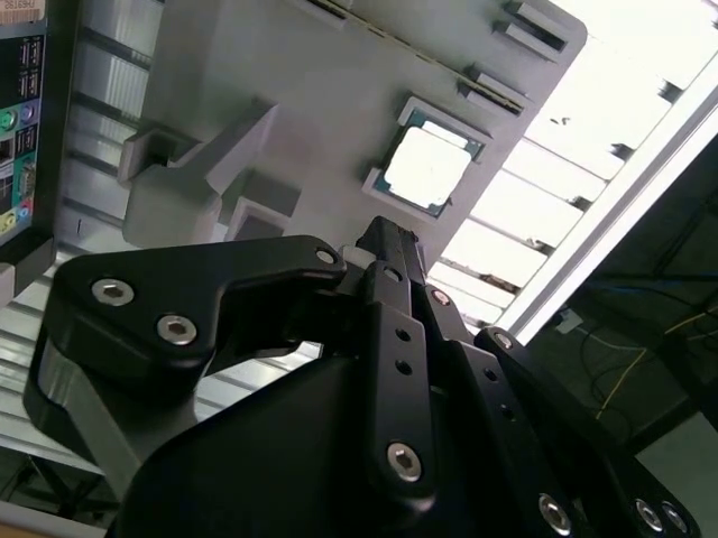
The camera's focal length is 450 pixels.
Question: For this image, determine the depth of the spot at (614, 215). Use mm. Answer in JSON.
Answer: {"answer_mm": 305}

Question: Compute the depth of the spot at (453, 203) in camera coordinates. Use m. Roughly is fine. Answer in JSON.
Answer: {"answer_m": 0.30}

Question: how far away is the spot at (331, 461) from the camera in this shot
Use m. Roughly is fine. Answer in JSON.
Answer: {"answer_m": 0.07}

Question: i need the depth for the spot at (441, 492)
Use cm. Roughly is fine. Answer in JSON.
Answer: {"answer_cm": 7}

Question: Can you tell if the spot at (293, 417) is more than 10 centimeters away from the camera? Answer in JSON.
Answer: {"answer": false}

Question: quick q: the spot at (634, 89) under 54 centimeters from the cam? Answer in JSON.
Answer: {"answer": true}

